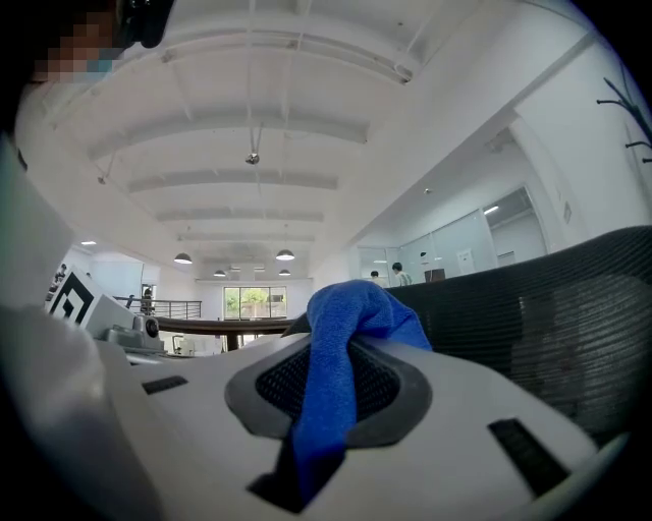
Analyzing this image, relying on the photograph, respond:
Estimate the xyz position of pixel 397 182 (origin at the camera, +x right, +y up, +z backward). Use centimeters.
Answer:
(81.4, 91.5, -165.6)

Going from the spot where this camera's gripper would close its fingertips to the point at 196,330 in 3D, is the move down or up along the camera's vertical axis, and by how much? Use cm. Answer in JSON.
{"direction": "down", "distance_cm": 34.8}

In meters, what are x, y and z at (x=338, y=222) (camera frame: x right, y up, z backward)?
(0.207, 0.865, -3.601)

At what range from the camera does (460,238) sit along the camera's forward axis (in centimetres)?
253.2

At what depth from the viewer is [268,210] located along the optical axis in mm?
4191

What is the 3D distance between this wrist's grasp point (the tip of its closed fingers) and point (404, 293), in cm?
9.1

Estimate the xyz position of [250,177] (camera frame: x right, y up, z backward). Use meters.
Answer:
(-1.786, 1.814, -2.984)

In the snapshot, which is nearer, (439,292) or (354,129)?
(439,292)

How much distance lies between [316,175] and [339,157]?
0.702m

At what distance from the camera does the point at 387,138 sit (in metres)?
1.738

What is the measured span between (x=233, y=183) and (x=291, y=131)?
1.989m

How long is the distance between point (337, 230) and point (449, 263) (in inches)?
103.61

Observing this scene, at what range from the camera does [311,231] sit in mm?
5309

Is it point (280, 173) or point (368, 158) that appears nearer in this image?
point (368, 158)

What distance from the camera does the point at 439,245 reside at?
119.55 inches

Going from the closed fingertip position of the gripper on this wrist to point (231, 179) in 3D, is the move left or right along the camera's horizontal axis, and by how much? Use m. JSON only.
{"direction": "left", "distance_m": 2.173}

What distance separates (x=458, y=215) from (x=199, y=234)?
758.9 cm

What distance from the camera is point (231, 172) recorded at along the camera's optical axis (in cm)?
280.8

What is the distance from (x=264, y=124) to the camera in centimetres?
177.9

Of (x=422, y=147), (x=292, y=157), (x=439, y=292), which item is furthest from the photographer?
(x=292, y=157)

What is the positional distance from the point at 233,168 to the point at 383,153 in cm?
296.9

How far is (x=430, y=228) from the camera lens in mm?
3238

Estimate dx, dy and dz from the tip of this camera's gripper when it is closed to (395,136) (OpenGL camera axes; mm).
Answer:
(847, 1613, -1471)

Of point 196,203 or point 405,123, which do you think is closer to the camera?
point 405,123

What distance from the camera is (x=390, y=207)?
6.151 feet

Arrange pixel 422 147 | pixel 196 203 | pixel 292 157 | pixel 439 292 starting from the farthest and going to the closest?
pixel 196 203
pixel 292 157
pixel 422 147
pixel 439 292

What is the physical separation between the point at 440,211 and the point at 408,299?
12.584 ft
